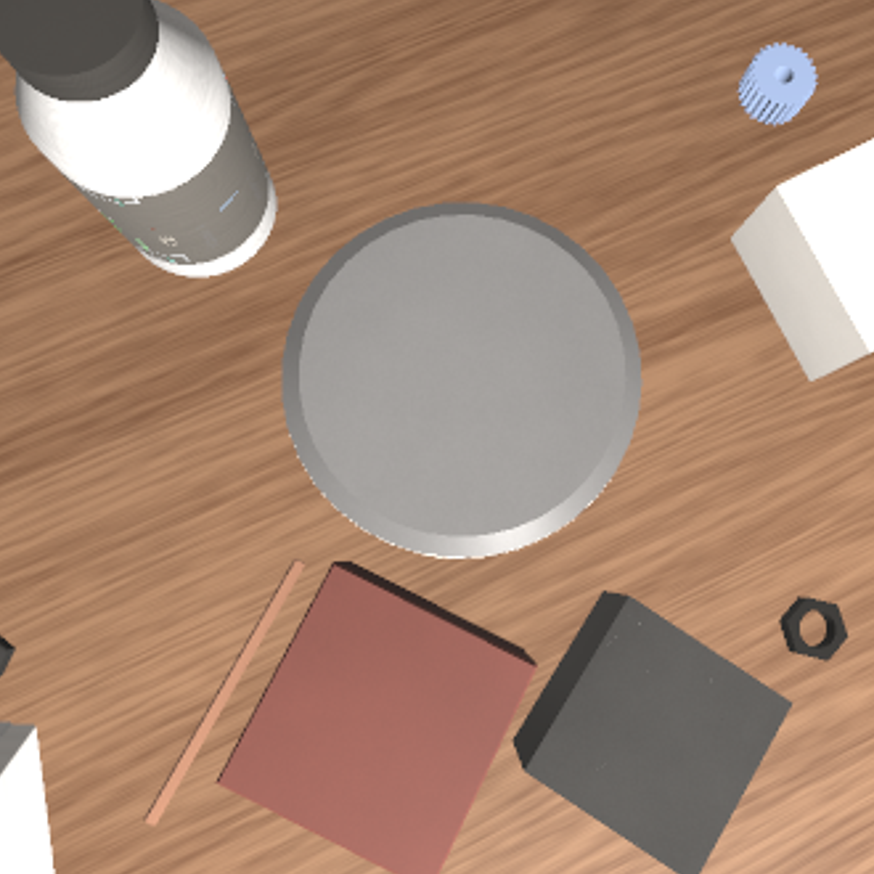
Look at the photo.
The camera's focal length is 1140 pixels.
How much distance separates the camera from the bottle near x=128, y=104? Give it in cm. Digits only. 23.6
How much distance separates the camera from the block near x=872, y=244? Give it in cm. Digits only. 30.9
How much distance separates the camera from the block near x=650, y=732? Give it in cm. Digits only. 27.9
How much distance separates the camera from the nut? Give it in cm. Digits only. 33.1
